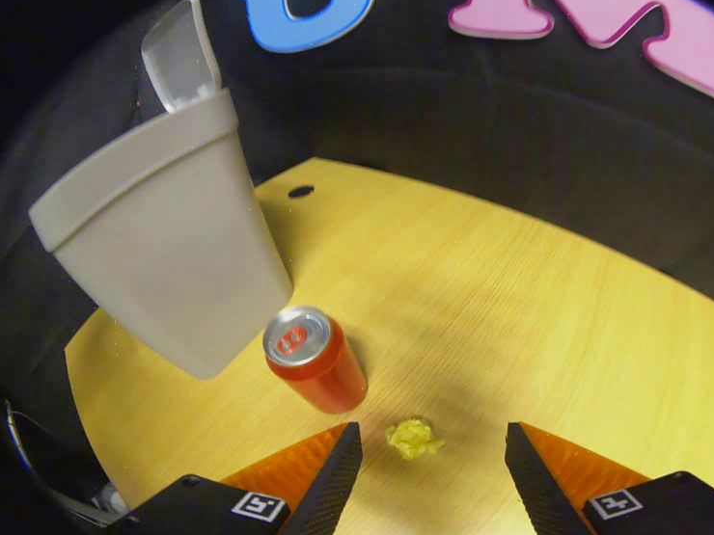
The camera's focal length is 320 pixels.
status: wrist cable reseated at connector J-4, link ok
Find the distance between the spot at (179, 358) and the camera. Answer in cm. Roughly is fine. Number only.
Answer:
29
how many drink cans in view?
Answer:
There is one can.
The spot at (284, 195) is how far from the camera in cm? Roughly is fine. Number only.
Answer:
63
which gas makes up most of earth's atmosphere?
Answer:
nitrogen
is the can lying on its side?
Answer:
No, it's standing upright.
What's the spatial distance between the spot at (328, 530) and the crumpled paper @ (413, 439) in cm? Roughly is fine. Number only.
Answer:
19
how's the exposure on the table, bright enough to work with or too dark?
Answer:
bright enough
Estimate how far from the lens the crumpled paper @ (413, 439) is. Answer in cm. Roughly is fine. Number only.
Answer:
24
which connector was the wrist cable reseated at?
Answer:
It was reseated at J-4.
